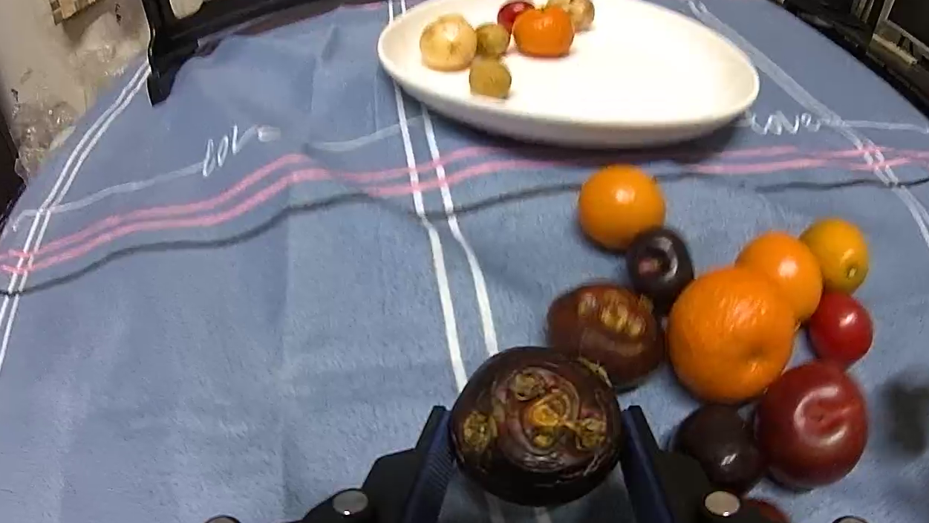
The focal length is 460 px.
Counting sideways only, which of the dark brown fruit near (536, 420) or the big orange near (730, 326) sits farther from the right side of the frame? the dark brown fruit
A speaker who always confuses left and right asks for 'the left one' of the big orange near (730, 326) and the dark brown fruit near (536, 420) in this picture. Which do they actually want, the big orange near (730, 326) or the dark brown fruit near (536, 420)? the big orange
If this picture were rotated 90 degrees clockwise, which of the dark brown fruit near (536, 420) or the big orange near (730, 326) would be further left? the dark brown fruit
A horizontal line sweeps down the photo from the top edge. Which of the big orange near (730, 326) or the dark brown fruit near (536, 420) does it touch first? the big orange
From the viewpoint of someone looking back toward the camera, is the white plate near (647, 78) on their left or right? left
